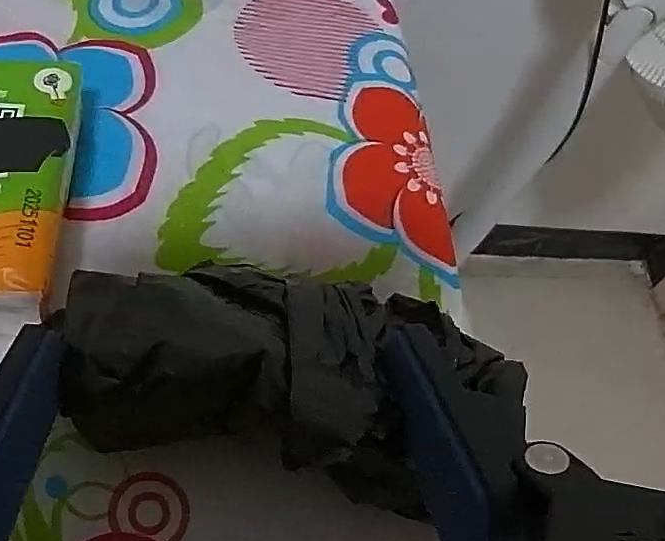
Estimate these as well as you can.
(1) how far away is the spot at pixel column 376, row 376 from the camera in this shot
[A] 115 mm [B] 454 mm [C] 229 mm
Solution: A
(2) Please report the distance between the lens and the spot at pixel column 361, row 422.
[A] 24 mm [B] 108 mm [C] 51 mm
Solution: B
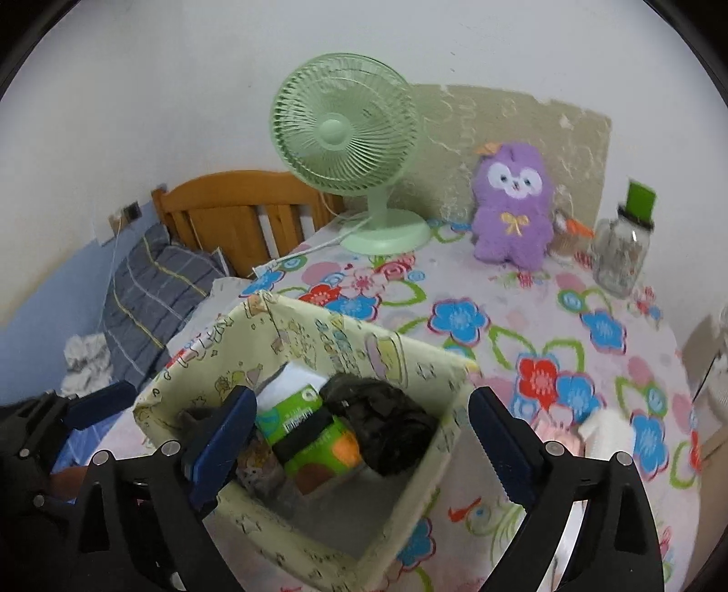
(3) how far away is the spot at pixel column 278, row 213 from the camera in this shot
[A] 1077 mm [B] 702 mm [C] 298 mm [D] 457 mm
Solution: B
(4) Please report the distance between the lens and the spot at pixel column 292, row 309.
[A] 120 mm [B] 224 mm
Solution: B
